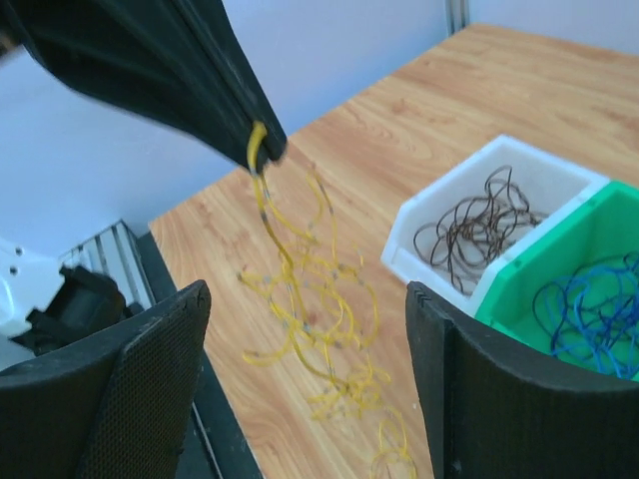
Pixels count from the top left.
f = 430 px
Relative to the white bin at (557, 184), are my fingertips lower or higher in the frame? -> lower
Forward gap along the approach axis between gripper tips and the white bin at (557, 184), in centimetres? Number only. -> 22.6
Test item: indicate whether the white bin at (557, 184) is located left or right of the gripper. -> right
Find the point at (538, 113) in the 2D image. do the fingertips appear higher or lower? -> lower
